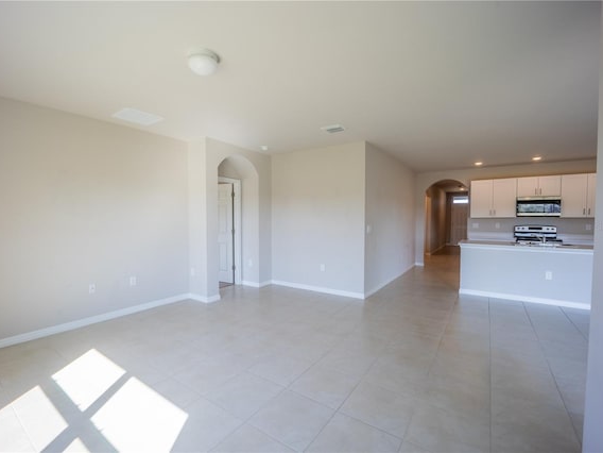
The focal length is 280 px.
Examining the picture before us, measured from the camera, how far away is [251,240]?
5.67m

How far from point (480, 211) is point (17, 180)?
319 inches

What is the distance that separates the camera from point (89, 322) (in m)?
3.51

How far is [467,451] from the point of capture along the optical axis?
1663mm

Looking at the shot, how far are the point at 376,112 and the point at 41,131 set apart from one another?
387 centimetres

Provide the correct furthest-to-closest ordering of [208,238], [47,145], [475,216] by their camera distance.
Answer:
1. [475,216]
2. [208,238]
3. [47,145]

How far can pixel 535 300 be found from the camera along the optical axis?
4620 millimetres

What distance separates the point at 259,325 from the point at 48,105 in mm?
3542

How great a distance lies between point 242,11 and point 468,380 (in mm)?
3220

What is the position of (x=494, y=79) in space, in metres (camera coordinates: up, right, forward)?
(1.34, 1.75, 2.61)

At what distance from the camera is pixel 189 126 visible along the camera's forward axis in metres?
3.82

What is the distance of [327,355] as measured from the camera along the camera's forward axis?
2812 mm

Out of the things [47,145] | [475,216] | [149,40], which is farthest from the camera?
[475,216]

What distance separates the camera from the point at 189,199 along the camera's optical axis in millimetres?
4654

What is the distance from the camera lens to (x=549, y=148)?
17.2 ft

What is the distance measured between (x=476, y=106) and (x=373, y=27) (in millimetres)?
2056

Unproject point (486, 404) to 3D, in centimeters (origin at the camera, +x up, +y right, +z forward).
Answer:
(-129, 134, 208)

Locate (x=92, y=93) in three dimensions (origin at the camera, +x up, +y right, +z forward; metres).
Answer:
(1.35, -2.12, 2.78)

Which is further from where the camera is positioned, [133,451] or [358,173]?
[358,173]

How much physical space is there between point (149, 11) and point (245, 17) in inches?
22.9

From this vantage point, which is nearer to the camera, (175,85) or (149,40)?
(149,40)

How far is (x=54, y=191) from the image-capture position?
3.21 metres

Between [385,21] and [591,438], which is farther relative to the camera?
[385,21]
